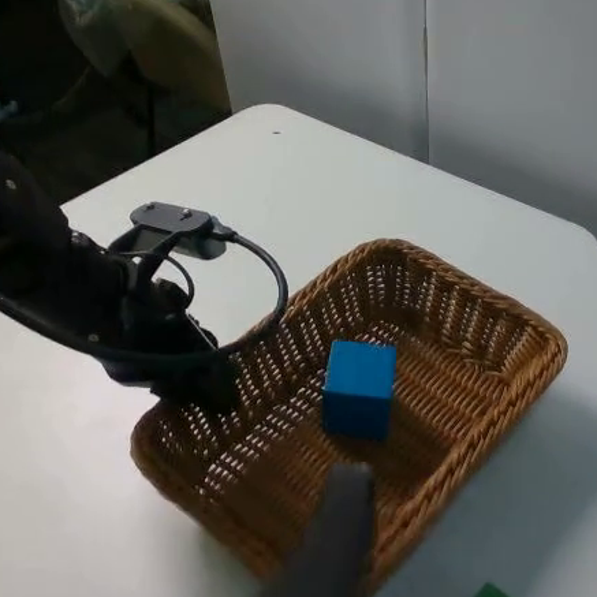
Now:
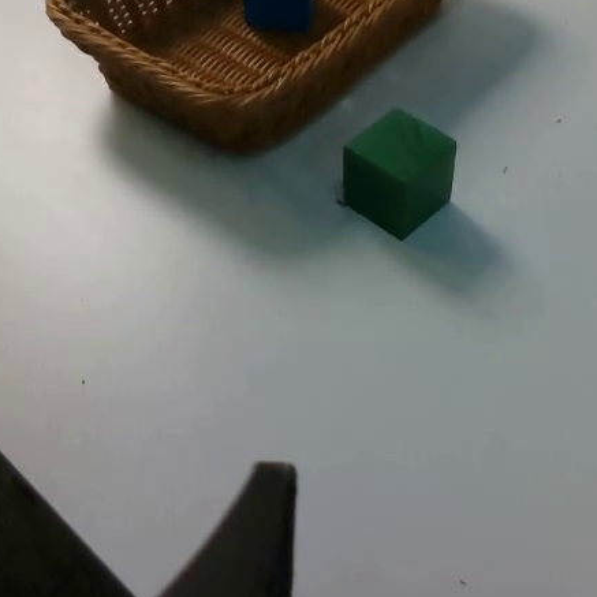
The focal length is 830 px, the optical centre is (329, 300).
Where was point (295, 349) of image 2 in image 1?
out of view
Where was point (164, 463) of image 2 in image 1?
out of view
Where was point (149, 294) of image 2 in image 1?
out of view
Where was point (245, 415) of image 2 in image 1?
out of view
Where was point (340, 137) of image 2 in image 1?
[430, 582]
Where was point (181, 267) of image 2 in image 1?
out of view
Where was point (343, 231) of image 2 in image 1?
out of view
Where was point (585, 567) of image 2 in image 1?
out of view
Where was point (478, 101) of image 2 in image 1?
[571, 531]
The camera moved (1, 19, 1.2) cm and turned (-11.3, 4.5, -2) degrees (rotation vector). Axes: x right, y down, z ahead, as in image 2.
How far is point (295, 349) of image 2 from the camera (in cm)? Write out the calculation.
Same point in image 1: out of view, so can't triangulate
Depth by eye ≈ 46.7 cm
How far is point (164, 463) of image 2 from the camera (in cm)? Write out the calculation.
Same point in image 1: out of view, so can't triangulate
Depth by eye ≈ 42.3 cm
